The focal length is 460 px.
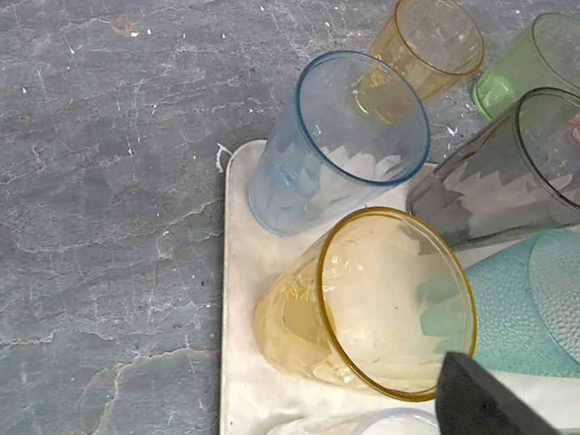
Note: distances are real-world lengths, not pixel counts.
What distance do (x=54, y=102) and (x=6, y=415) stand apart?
0.211 m

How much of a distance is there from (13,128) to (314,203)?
0.239m

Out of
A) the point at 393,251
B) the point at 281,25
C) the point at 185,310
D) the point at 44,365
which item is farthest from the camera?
the point at 281,25

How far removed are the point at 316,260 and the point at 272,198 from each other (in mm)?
101

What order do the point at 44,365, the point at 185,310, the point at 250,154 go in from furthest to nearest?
the point at 250,154 → the point at 185,310 → the point at 44,365

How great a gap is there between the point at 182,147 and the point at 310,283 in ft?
0.613

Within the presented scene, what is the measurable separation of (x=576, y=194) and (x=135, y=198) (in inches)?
11.99

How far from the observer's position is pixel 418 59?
383mm

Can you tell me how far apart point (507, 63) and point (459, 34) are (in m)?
0.078

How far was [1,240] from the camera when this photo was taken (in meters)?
0.308

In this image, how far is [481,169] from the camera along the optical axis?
34.7cm

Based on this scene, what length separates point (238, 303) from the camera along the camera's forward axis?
1.176 feet

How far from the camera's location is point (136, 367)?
324 millimetres

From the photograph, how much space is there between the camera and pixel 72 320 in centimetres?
31.5

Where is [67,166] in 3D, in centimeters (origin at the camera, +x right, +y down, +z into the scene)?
(-17.4, -3.6, 33.8)

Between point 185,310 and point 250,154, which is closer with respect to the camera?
point 185,310

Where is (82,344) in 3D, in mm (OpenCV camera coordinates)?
(-141, 79, 314)

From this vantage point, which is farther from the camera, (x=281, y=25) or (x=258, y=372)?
(x=281, y=25)

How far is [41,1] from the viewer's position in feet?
1.201

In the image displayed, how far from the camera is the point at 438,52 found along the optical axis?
1.356 ft

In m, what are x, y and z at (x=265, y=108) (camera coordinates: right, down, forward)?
(-0.023, -0.095, 0.421)

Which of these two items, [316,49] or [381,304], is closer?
[381,304]

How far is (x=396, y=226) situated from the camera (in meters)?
0.262
